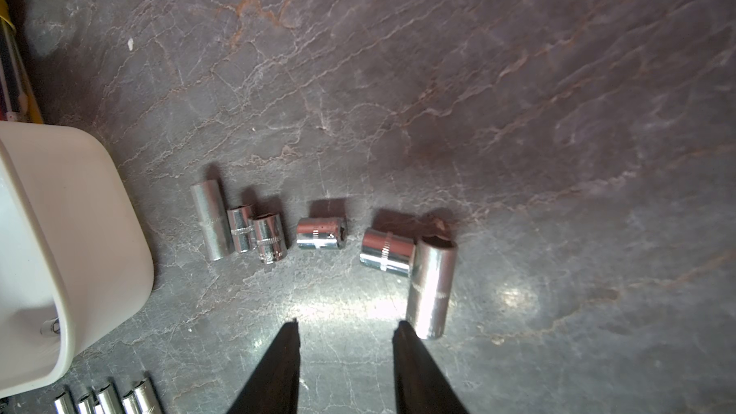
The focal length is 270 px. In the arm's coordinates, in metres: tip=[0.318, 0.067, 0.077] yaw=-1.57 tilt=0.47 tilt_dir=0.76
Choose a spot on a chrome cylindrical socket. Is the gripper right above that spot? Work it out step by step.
Chrome cylindrical socket: at (427, 300)
Spot straight below the gripper: (382, 263)
Gap right in the picture ≈ 0.025 m
Gap up in the picture ≈ -0.008 m
Picture right, in the arm's axes = (cos(yaw), sin(yaw)) = (cos(-1.57), sin(-1.57)) = (0.001, -1.000)
Picture up, in the arm's axes = (-sin(yaw), cos(yaw)) = (1.000, 0.001)
Move = gap right × picture right + gap up × picture up = 0.025 × (0.001, -1.000) + (-0.008) × (1.000, 0.001) = (-0.008, -0.025) m
Target = tip + move = (0.318, 0.067) + (-0.008, -0.025) = (0.310, 0.042) m
Length of the move = √((-0.008)² + (-0.025)²) = 0.026 m
Lined up (within 0.02 m)? 0.026 ≥ 0.02, so no
